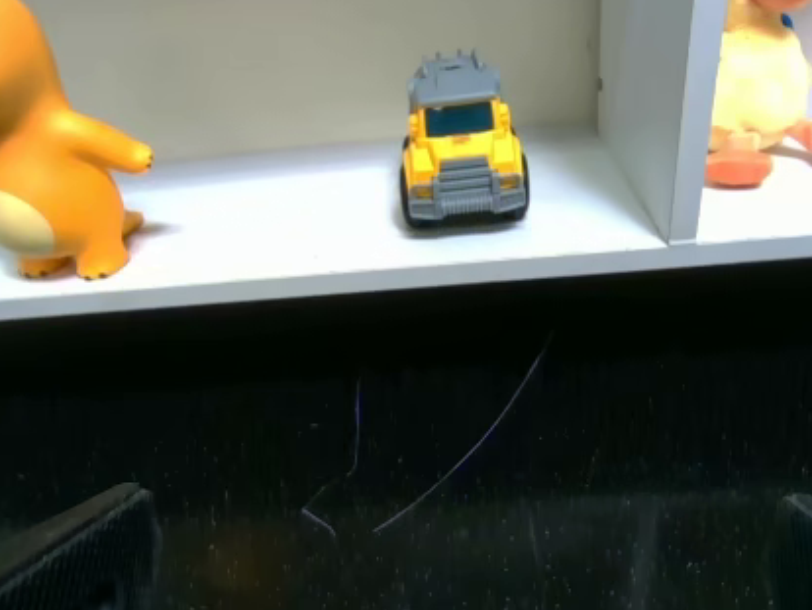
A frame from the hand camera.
The yellow truck: how wide? A rough figure will do. Spell it out. five centimetres
how far apart the yellow duck at (765, 71) and the yellow truck at (465, 163)
A rough figure will do. Spell it out. eighteen centimetres
Please report the distance between the lens and the yellow truck. A rough figure will do. Spell it out. thirty centimetres
